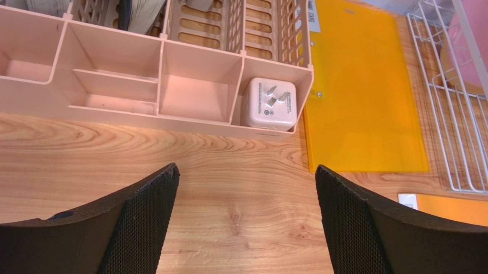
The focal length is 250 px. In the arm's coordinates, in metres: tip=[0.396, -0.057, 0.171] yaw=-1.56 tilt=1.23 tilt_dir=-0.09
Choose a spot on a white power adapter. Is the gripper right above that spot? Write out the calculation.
White power adapter: pixel (268, 103)
Where the gripper would land: (208, 197)
Gap right in the picture ≈ 0.052 m
Gap up in the picture ≈ 0.099 m
Picture right, in the arm's axes = (cos(yaw), sin(yaw)) = (cos(-1.56), sin(-1.56)) = (0.011, -1.000)
Picture up, in the arm's axes = (-sin(yaw), cos(yaw)) = (1.000, 0.011)
Move = gap right × picture right + gap up × picture up = 0.052 × (0.011, -1.000) + 0.099 × (1.000, 0.011) = (0.100, -0.051) m
Goal = tip + move = (0.396, -0.057) + (0.100, -0.051) = (0.496, -0.108) m
Distance to move = √(0.100² + (-0.051)²) = 0.112 m
Lined up (within 0.02 m)? 0.112 ≥ 0.02, so no
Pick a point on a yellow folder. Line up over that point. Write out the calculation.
Yellow folder: pixel (363, 131)
Where the gripper would land: (208, 197)
Gap right in the picture ≈ 0.232 m
Gap up in the picture ≈ 0.108 m
Picture right, in the arm's axes = (cos(yaw), sin(yaw)) = (cos(-1.56), sin(-1.56)) = (0.011, -1.000)
Picture up, in the arm's axes = (-sin(yaw), cos(yaw)) = (1.000, 0.011)
Move = gap right × picture right + gap up × picture up = 0.232 × (0.011, -1.000) + 0.108 × (1.000, 0.011) = (0.111, -0.231) m
Goal = tip + move = (0.396, -0.057) + (0.111, -0.231) = (0.507, -0.288) m
Distance to move = √(0.111² + (-0.231)²) = 0.256 m
Lined up before the move (within 0.02 m)? 0.256 ≥ 0.02, so no
